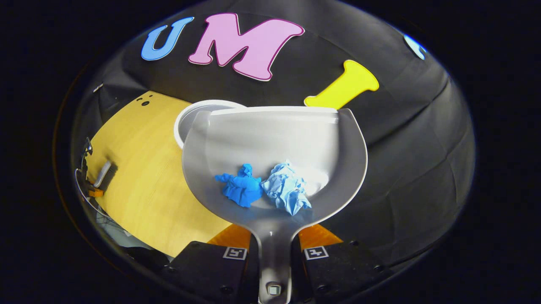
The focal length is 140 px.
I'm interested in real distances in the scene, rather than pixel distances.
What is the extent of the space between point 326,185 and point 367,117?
1.353 ft

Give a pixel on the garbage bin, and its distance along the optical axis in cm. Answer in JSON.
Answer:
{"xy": [186, 122], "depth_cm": 28.1}

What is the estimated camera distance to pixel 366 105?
0.340 metres

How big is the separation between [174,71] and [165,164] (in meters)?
0.471

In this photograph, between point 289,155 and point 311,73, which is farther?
point 311,73

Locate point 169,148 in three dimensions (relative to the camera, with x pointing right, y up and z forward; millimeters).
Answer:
(-399, 29, 423)

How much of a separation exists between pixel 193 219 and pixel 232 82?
553mm

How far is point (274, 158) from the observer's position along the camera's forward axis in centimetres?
16.1

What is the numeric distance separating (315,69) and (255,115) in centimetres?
32.6

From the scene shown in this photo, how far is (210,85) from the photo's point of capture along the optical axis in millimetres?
447

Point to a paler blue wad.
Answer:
(285,192)

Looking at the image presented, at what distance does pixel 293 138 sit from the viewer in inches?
6.41

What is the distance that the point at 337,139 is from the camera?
0.157m

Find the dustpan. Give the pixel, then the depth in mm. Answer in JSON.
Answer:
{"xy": [274, 139], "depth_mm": 164}

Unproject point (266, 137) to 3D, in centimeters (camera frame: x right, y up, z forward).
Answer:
(-0.5, 2.5, 16.5)

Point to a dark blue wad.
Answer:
[240, 187]

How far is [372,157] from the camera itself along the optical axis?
439 millimetres

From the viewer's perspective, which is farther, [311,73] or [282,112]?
[311,73]

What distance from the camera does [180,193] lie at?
1.161 ft

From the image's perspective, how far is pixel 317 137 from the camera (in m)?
0.160

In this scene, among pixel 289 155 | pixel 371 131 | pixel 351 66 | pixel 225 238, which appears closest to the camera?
pixel 225 238
